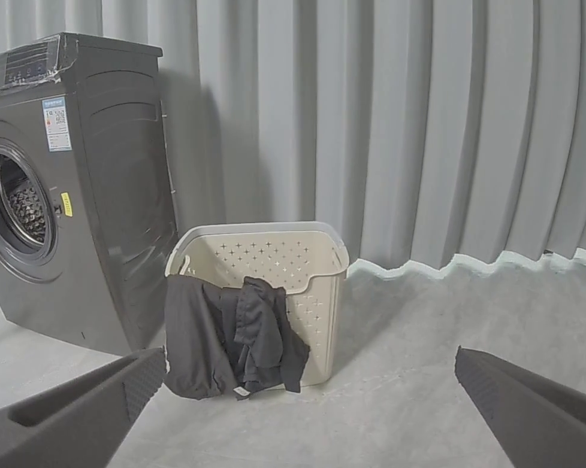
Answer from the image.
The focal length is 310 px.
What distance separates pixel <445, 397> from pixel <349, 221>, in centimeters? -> About 66.7 centimeters apart.
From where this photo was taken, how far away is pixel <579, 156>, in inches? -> Around 36.6 inches.
